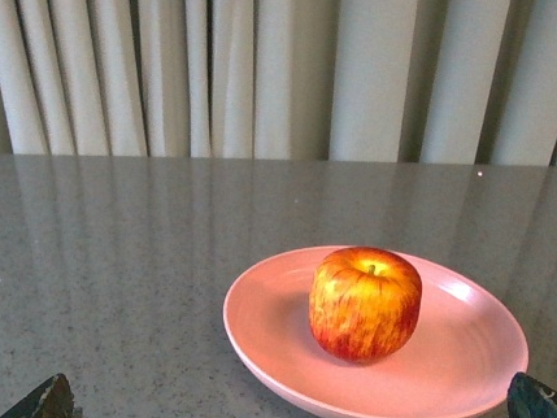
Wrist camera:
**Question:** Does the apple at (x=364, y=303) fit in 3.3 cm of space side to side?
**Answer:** Nope

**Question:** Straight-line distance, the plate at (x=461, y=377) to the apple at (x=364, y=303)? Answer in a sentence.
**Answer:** I get 8.7 cm.

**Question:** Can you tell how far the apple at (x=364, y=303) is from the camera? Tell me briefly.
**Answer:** Close to 29.9 cm.

